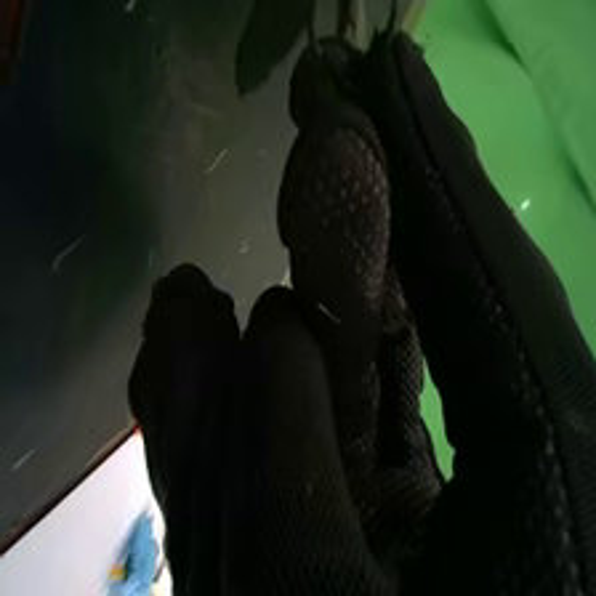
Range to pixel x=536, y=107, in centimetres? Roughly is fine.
about 108 centimetres
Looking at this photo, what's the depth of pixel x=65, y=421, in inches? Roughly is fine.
about 4 inches
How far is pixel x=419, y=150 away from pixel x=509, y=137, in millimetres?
about 1351 millimetres
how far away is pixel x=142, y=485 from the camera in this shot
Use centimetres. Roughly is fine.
about 19 centimetres
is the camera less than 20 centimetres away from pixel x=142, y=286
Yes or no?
yes
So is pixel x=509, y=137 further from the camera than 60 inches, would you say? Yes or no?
no
